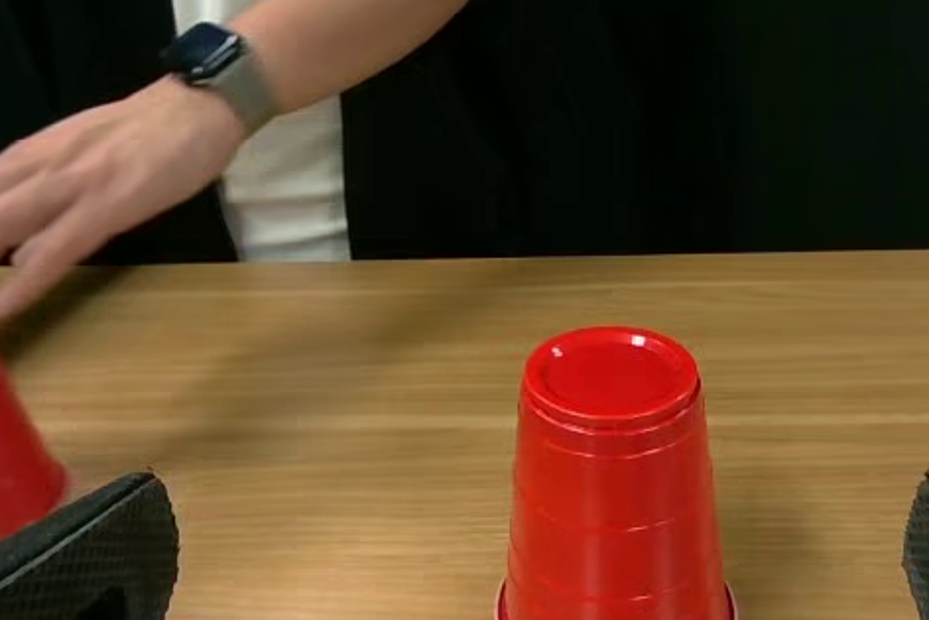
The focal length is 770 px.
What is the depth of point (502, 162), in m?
0.684
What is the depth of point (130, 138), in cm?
38.3
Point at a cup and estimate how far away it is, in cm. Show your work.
Location: (617, 617)
Edges: (512, 516), (715, 516)
Apparent size = 715 - 512 = 203 px
Physical size ≈ 7.2 cm
Depth = focal length × physical size / apparent size = 770 × 7.2 / 203 = 27.3 cm
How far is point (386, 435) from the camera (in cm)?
42.5
